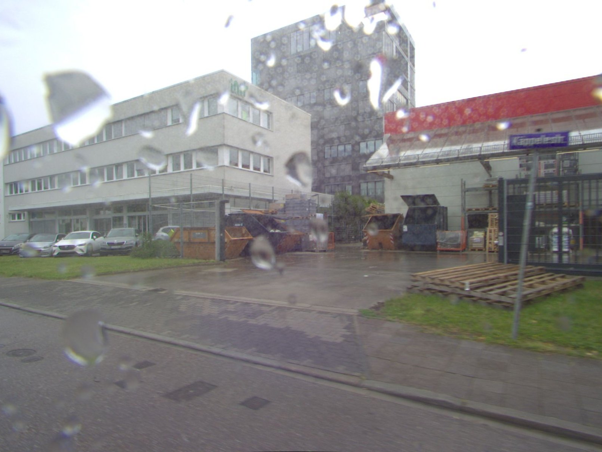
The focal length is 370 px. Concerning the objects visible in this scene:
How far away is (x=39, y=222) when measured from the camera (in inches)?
1621

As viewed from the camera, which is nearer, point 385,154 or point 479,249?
point 479,249

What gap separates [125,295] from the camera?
892 centimetres

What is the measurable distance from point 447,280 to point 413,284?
1.77 meters

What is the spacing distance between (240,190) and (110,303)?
64.3 feet

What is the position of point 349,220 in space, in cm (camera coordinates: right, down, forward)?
(470, -48, 3616)

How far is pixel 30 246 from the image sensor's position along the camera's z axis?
68.6 ft

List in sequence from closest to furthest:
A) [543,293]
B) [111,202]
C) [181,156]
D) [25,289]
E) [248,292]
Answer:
[543,293], [248,292], [25,289], [181,156], [111,202]

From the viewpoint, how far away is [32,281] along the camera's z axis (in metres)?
11.4

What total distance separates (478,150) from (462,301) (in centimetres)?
1425

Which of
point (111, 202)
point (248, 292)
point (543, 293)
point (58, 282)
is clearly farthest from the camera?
point (111, 202)

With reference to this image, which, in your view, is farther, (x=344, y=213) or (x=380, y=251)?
(x=344, y=213)

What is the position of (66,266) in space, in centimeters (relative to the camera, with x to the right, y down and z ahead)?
(-913, 149, 1419)

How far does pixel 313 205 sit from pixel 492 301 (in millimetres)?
16640

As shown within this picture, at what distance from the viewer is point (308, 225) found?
2242 cm

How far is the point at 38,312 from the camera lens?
24.7ft

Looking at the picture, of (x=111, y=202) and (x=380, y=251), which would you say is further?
(x=111, y=202)

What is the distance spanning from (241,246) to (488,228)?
14.2m

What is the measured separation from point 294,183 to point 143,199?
13146mm

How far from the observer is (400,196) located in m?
25.4

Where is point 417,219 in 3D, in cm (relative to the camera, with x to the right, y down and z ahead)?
(678, -34, 2165)

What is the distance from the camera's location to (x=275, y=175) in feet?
105

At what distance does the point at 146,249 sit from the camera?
17.2 metres
